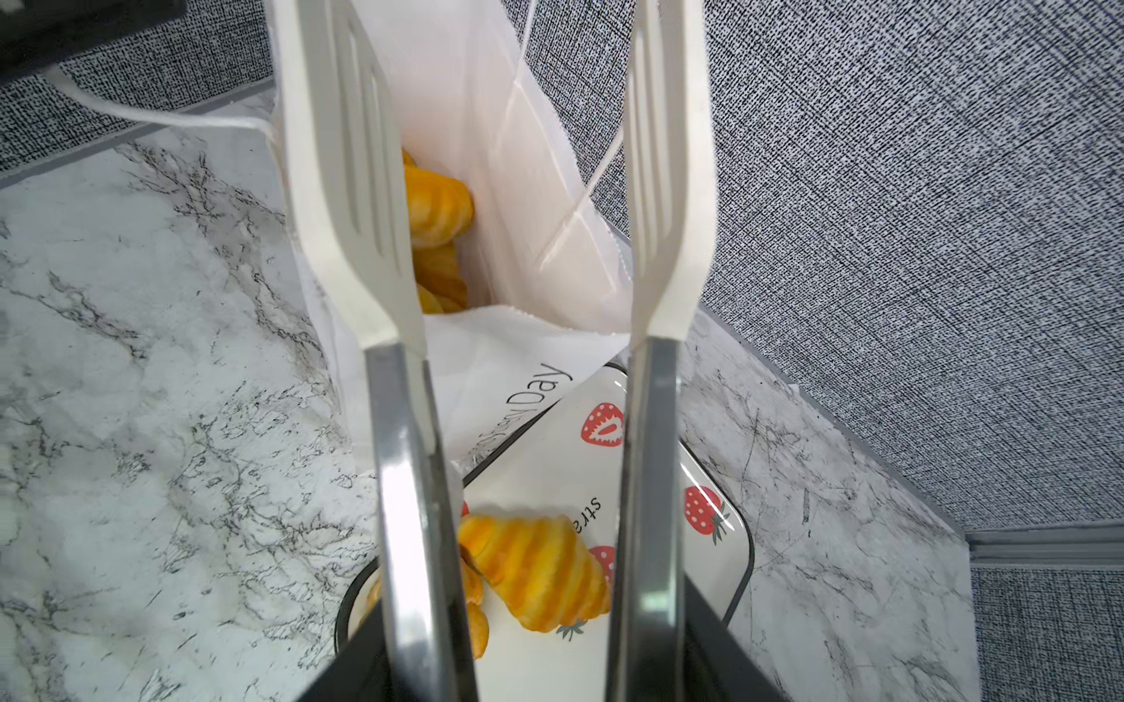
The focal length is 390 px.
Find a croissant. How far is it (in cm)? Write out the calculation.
Pixel: (533, 559)
Edge pixels: (495, 591), (578, 535)
Span in pixels = √((578 - 495)² + (591 - 535)²) = 100 px
Actual span ≈ 7.8 cm
Distance = focal length · actual span / span in pixels = 390 · 7.8 / 100 = 30.4 cm
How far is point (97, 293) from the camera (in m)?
0.323
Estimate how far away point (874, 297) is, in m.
0.482
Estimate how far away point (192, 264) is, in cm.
35.8
